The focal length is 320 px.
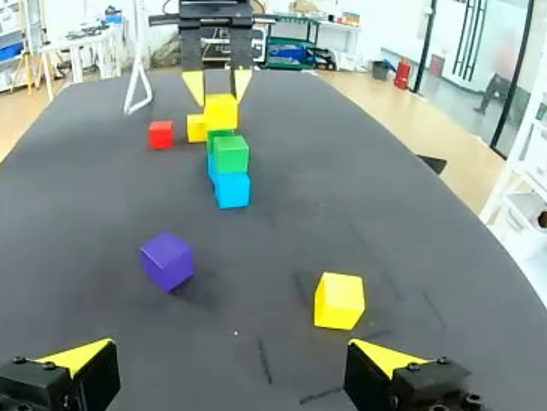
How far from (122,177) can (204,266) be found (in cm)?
17.5

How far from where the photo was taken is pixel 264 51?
3419 mm

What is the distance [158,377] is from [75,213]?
205mm

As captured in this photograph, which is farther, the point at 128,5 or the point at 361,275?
the point at 128,5

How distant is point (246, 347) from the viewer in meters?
0.201

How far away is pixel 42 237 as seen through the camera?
0.253 m

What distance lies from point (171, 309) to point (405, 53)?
4.866 meters

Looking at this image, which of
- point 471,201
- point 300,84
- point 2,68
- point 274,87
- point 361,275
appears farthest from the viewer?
point 2,68

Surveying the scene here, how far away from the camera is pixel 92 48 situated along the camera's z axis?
9.934 ft

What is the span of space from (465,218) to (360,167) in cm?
16.1

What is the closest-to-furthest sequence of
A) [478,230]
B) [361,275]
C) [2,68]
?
1. [361,275]
2. [478,230]
3. [2,68]

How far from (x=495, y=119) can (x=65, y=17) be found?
5.254 metres

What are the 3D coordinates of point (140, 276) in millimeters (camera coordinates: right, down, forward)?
(-108, 57, 236)

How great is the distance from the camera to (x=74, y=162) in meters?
0.366

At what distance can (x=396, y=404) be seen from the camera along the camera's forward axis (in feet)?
0.211

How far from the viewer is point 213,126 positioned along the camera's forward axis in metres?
0.314

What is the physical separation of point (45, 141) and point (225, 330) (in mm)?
439

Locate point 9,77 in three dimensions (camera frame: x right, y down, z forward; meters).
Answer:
(-3.443, -1.857, 2.890)

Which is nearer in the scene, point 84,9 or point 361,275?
point 361,275

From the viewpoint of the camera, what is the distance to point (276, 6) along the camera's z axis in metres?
3.656

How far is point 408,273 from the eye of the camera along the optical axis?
0.275 meters

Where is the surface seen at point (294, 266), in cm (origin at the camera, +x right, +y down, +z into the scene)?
(1.8, 5.1, 26.7)

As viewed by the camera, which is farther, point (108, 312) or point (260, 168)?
point (260, 168)
